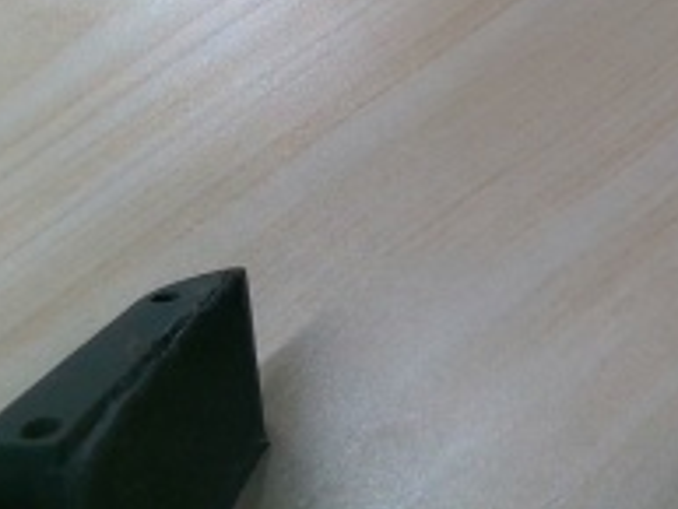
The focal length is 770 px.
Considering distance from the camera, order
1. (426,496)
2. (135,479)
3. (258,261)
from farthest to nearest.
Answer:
(258,261), (426,496), (135,479)

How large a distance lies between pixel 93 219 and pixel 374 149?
4.6 cm

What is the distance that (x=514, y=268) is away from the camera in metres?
0.115

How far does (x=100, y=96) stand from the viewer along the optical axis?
144 millimetres

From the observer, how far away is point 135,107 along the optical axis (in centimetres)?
14.2

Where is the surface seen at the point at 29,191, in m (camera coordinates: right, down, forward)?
(-0.049, -0.010, 0.137)

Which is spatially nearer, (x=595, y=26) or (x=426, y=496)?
(x=426, y=496)

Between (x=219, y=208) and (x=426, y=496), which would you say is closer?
(x=426, y=496)

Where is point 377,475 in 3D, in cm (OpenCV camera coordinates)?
(0.6, 3.0, 10.4)

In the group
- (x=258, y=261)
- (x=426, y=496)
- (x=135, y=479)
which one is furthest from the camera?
(x=258, y=261)

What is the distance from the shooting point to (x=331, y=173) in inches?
5.06

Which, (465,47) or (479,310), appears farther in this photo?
(465,47)

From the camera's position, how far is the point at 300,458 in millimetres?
107

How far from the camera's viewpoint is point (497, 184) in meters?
0.122

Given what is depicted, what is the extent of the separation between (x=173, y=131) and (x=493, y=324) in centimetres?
6.5

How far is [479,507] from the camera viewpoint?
9.9 cm

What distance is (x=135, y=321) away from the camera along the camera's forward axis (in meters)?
0.081

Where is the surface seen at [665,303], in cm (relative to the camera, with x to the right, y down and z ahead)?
(4.9, 0.7, 10.7)

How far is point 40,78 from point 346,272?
0.227ft

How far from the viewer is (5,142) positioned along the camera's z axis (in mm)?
143

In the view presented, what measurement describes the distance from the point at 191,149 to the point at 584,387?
7.6cm

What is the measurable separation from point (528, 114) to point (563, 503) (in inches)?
2.56

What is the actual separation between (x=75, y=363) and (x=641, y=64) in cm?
10.3
